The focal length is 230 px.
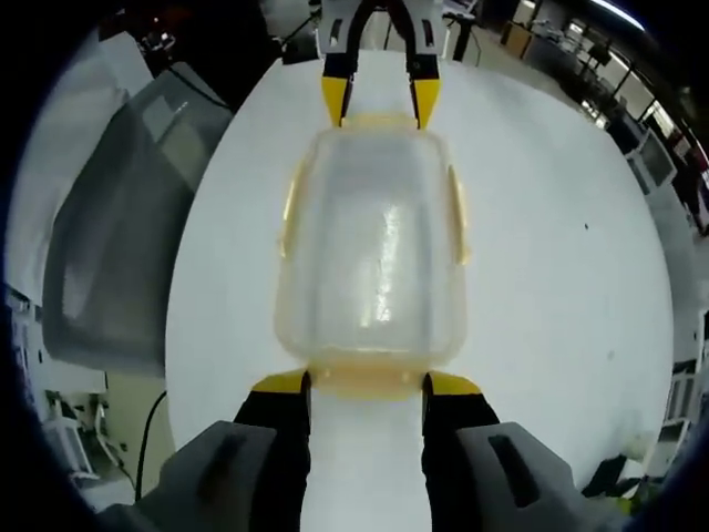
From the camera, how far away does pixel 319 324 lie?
0.177m

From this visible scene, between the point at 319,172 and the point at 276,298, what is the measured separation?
0.133 meters

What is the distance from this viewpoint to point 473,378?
0.616 feet

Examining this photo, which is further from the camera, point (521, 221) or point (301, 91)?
point (301, 91)

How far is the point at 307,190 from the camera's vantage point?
21.7 cm

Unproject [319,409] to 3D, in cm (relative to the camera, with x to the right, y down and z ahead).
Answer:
(-4.0, 12.5, 18.0)

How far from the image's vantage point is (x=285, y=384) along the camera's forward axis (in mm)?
89

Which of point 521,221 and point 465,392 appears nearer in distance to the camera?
point 465,392

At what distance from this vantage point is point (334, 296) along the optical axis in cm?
18.3

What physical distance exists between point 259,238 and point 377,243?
0.126 meters

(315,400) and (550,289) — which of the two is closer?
(315,400)

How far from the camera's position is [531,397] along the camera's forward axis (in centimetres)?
17.7

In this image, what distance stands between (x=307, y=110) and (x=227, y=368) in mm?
365

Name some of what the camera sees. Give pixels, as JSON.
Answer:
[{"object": "side latches", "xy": [455, 211]}, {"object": "grey chair", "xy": [121, 221]}]

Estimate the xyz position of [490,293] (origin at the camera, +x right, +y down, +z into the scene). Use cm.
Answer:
(12.7, 2.4, 21.2)

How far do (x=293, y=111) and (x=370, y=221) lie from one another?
25.7 cm

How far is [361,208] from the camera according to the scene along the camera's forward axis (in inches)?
8.11

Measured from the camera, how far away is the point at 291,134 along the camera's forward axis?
10.95 inches
